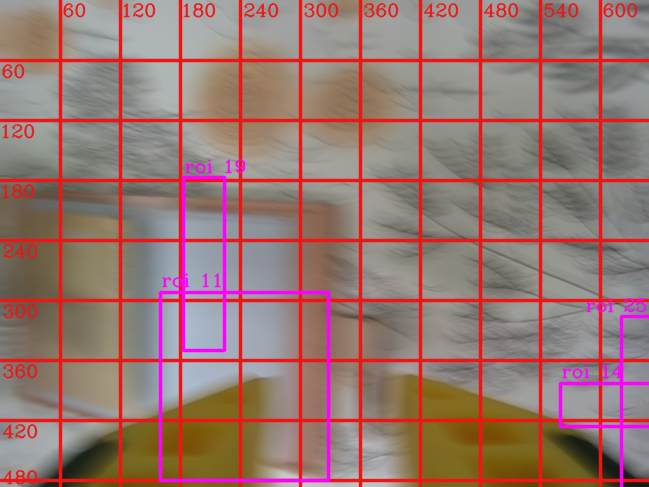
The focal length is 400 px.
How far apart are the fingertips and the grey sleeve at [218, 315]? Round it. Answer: about 8 cm
